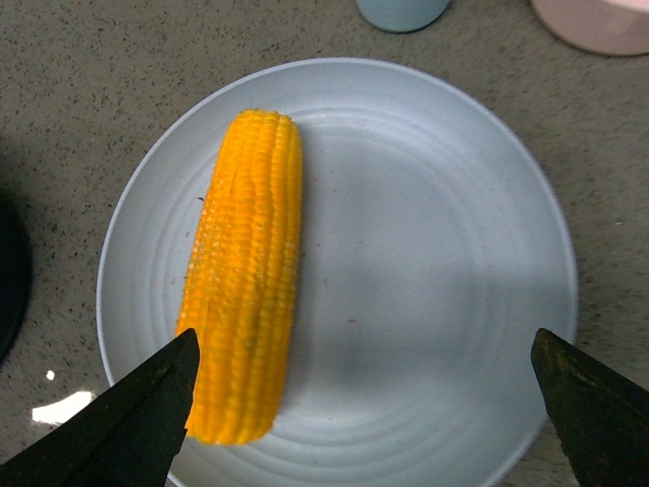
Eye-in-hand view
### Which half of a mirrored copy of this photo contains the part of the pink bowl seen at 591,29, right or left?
left

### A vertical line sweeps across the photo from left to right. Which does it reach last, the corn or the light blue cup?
the light blue cup

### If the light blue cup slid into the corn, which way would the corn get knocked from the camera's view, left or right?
left

